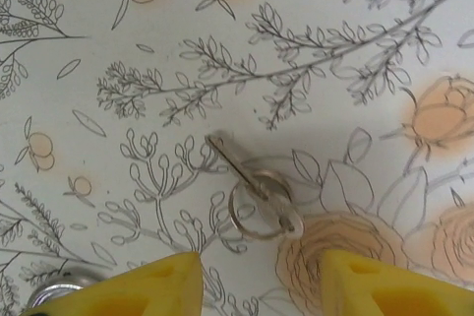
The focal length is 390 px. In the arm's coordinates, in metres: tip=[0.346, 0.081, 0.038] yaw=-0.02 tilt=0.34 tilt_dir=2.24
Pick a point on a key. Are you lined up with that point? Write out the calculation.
Key: pixel (232, 164)
Going straight down, the gripper lands at: (279, 222)
Gap right in the image ≈ -0.014 m
Gap up in the image ≈ 0.018 m
Image right, in the arm's axes = (cos(yaw), sin(yaw)) = (cos(-0.02), sin(-0.02)) = (1.000, -0.020)
Image up, in the arm's axes = (-sin(yaw), cos(yaw)) = (0.020, 1.000)
Move = gap right × image right + gap up × image up = -0.014 × (1.000, -0.020) + 0.018 × (0.020, 1.000) = (-0.014, 0.018) m
Target = tip + move = (0.346, 0.081) + (-0.014, 0.018) = (0.332, 0.099) m
Distance to move = √((-0.014)² + 0.018²) = 0.023 m
Lined up (within 0.02 m)? 0.023 ≥ 0.02, so no
